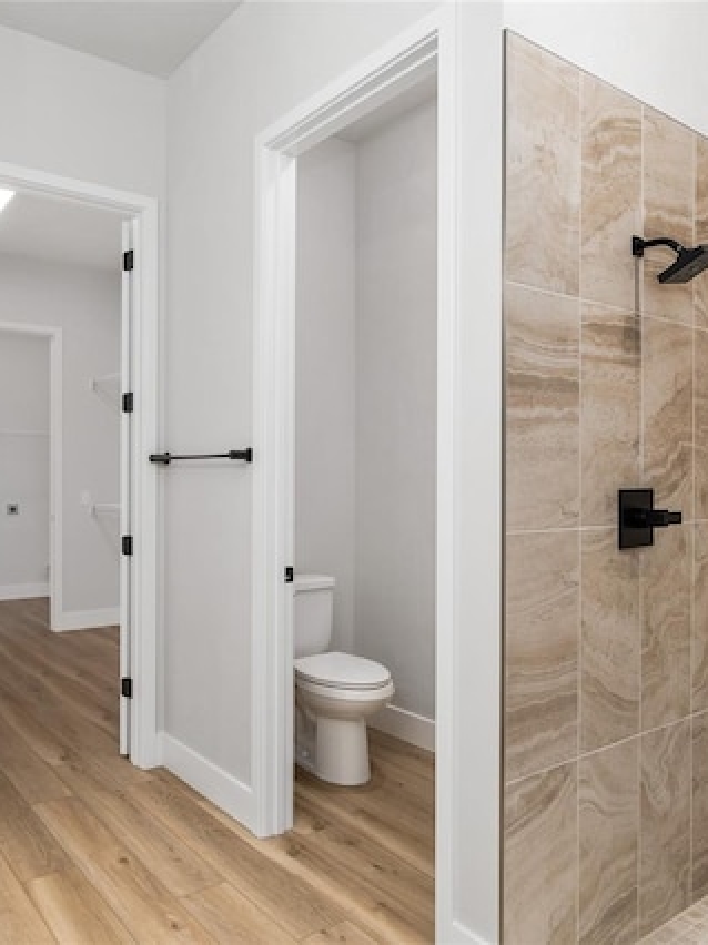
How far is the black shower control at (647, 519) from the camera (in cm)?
182.6
